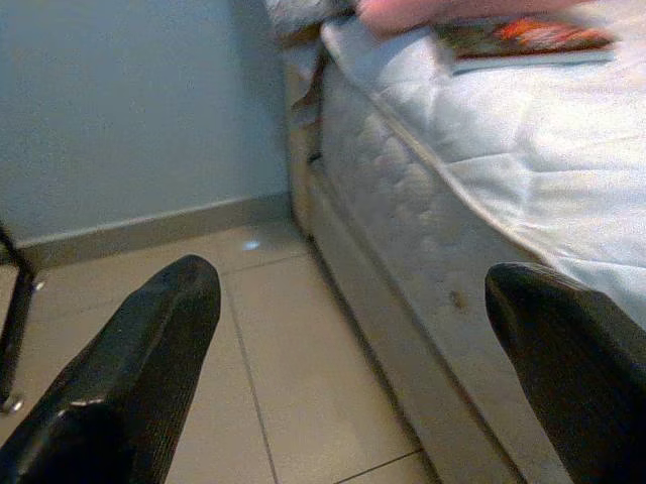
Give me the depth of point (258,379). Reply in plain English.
The estimated depth of point (258,379) from the camera is 82.5 centimetres.
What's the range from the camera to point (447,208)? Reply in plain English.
In this image, the depth of point (447,208) is roughly 46.5 centimetres.
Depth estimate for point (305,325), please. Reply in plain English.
The depth at point (305,325) is 90.8 centimetres.
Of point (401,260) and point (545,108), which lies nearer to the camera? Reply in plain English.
Depth-wise, of point (401,260) and point (545,108), the nearer is point (545,108).
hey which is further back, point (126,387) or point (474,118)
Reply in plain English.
Of point (126,387) and point (474,118), the more distant from the viewpoint is point (474,118).
